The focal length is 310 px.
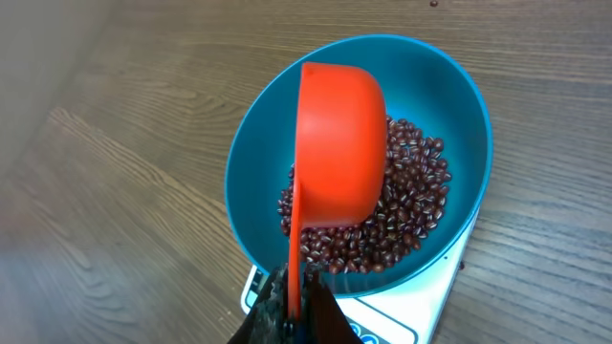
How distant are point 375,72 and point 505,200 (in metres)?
0.134

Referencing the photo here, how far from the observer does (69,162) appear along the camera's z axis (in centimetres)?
57.2

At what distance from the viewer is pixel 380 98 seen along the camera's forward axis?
0.337ft

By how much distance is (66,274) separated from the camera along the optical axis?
44.9 cm

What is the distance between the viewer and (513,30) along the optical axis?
0.271 m

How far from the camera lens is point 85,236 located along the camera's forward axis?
1.513 ft

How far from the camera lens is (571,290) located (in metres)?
0.193

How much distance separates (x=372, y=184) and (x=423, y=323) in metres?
0.153

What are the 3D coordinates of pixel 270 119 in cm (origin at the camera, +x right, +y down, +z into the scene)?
(-2.6, -4.0, 24.6)

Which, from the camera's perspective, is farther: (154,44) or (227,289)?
(154,44)

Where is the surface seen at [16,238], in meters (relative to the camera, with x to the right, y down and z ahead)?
(-0.524, 0.124, 0.563)

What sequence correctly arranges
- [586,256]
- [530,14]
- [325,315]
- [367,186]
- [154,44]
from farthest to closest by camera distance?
[154,44] > [530,14] > [586,256] > [367,186] > [325,315]

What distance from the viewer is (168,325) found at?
32.9 centimetres

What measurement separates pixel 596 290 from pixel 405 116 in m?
0.160

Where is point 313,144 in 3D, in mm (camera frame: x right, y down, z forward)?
(3, -8, 93)

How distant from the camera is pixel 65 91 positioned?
716 mm

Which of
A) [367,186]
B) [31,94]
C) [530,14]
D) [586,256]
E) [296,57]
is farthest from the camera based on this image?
[31,94]

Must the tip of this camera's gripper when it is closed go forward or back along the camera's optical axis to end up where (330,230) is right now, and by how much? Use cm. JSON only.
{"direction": "forward", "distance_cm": 11.9}

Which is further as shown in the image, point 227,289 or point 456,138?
point 227,289

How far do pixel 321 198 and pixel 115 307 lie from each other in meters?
0.399

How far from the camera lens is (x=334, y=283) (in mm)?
187

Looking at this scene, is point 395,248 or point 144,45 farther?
point 144,45

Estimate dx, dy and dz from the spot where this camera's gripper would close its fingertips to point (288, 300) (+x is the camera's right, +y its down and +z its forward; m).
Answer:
(-0.003, -0.005, -0.023)

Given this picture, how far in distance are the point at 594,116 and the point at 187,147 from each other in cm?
41.8

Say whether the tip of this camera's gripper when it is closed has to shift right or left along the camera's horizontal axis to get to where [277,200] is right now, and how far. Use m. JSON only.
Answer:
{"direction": "left", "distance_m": 0.020}

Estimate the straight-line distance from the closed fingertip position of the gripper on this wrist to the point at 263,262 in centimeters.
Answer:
9.8

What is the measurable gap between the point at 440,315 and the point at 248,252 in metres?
0.145
